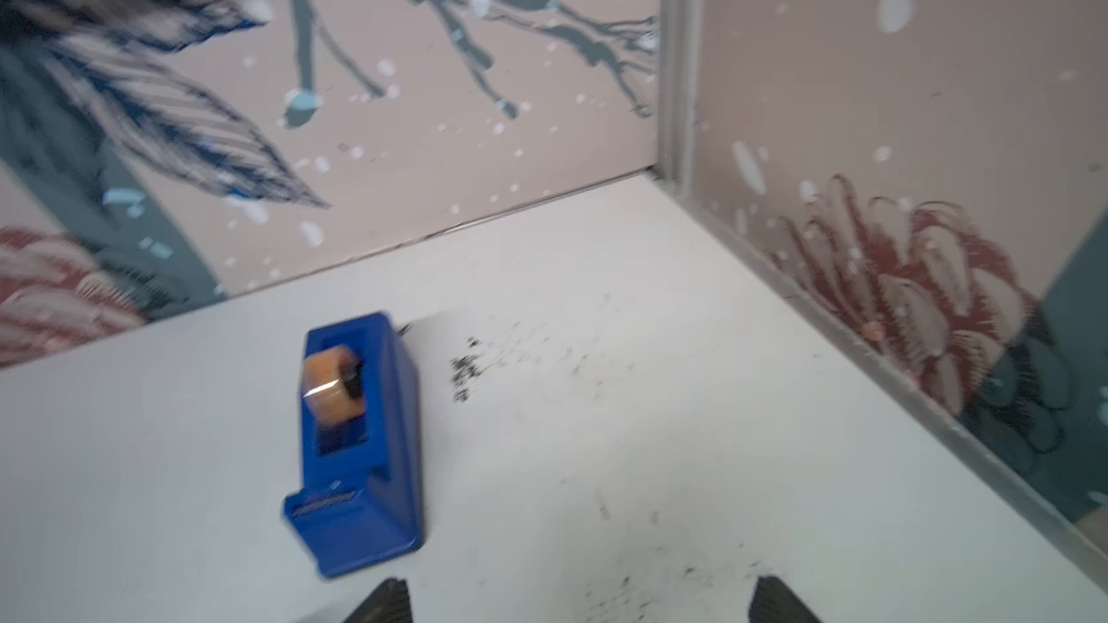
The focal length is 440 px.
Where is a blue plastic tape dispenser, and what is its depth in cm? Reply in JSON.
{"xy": [354, 511], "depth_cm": 23.8}
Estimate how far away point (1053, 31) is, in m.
0.222
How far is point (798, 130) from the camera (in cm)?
39.9
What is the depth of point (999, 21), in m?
0.240
